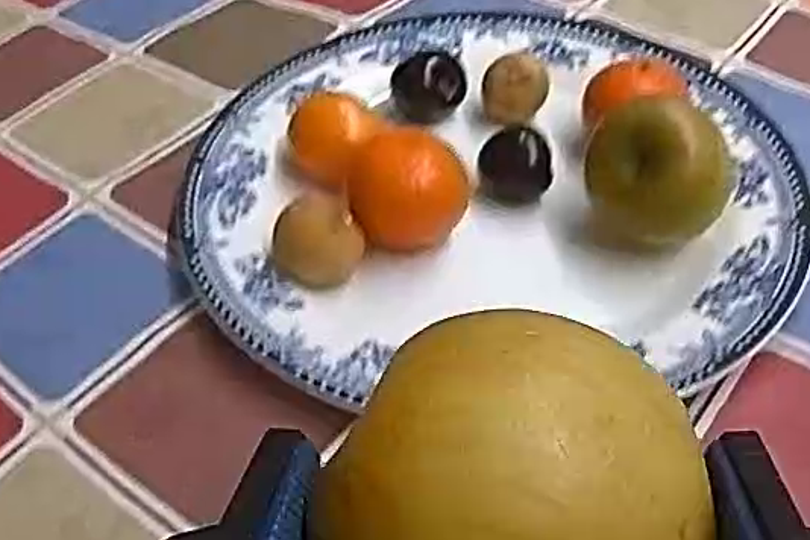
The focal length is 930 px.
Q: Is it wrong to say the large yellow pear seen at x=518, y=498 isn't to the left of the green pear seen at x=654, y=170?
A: Yes.
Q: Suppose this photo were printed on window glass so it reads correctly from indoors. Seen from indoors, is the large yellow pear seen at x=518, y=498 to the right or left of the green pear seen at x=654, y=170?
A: Left.
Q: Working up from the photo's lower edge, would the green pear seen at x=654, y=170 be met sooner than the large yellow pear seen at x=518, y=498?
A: No.
